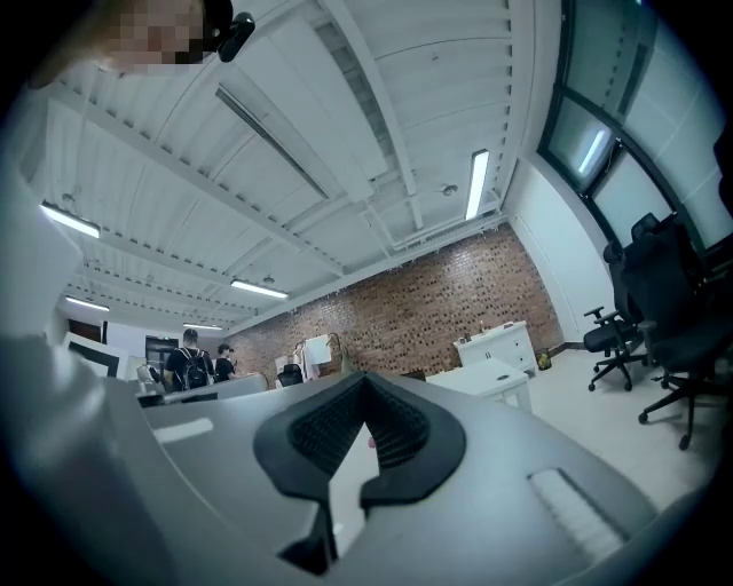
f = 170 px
If I'm looking through this camera, how far away is point 467,211 in metres? -> around 2.14 metres
distance camera point 349,261
I need it in metres. -> around 3.52 metres
Of point 236,159 and point 424,295, which sits deeper in the scene? -> point 424,295
Which is closer to the camera if you compare point 300,350 and point 359,142? -> point 359,142
What's the camera's distance to point 275,166 in metres? -> around 1.39 metres
How far is point 349,261 from point 359,142 in metres? -> around 2.44 metres
